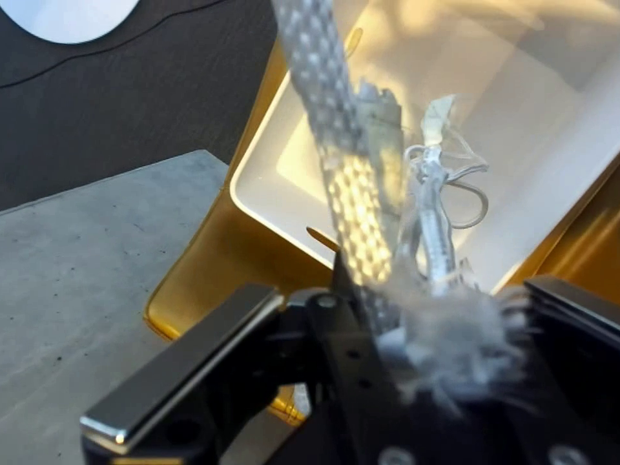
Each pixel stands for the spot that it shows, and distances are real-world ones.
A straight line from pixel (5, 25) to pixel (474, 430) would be 1.80 m long.
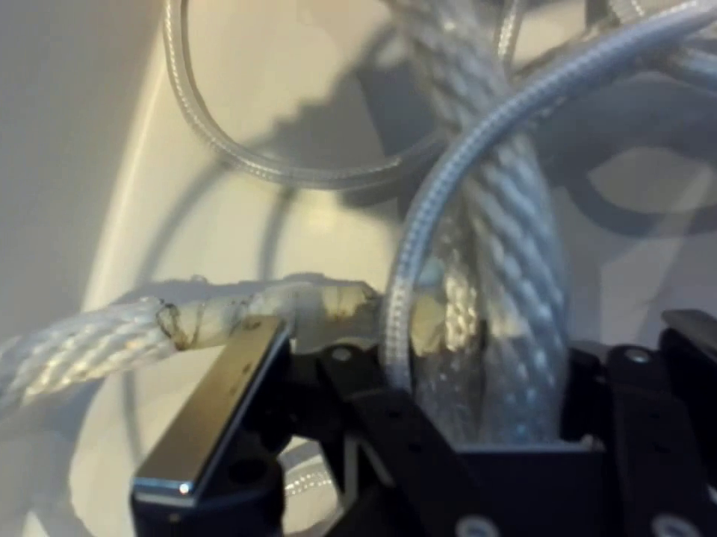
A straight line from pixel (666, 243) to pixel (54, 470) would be 0.24 m long.
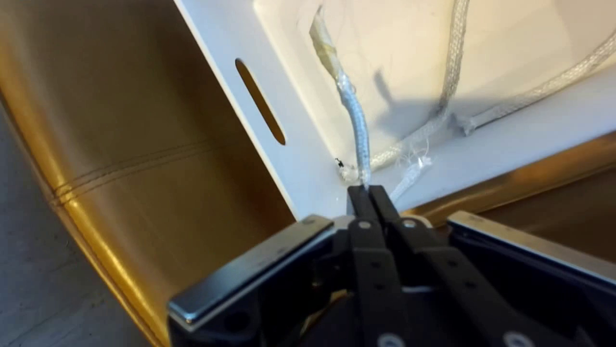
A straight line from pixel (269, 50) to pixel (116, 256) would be 0.29 m long.
